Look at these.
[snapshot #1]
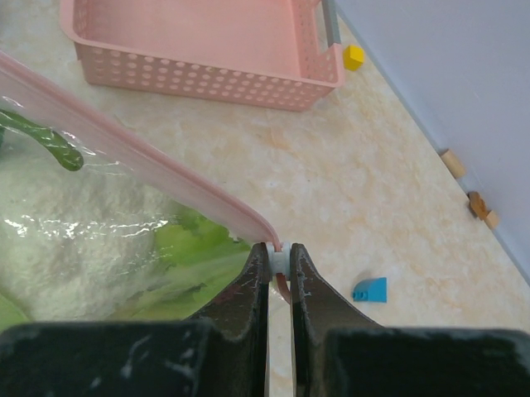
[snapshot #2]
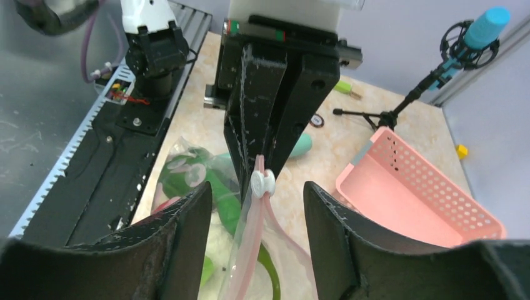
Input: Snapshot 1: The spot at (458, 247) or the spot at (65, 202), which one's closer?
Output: The spot at (65, 202), I think.
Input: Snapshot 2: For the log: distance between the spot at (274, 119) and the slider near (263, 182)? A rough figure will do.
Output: Approximately 40mm.
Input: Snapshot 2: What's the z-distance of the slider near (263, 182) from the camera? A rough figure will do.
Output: 150mm, roughly.
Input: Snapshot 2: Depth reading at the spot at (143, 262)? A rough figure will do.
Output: I'd estimate 64mm.
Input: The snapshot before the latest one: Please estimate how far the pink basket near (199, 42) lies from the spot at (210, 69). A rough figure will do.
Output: Around 115mm.
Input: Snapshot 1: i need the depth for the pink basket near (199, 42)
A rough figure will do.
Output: I'd say 466mm.
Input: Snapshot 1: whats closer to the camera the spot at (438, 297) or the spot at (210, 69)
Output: The spot at (210, 69), it seems.
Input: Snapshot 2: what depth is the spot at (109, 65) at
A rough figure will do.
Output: That's 521mm.
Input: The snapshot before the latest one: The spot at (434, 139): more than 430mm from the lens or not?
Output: yes
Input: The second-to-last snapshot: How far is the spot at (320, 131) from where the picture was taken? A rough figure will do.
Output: It's about 504mm away.
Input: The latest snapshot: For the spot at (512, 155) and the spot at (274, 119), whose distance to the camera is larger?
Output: That would be the spot at (512, 155).
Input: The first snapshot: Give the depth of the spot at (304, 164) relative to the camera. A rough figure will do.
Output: About 479mm from the camera.
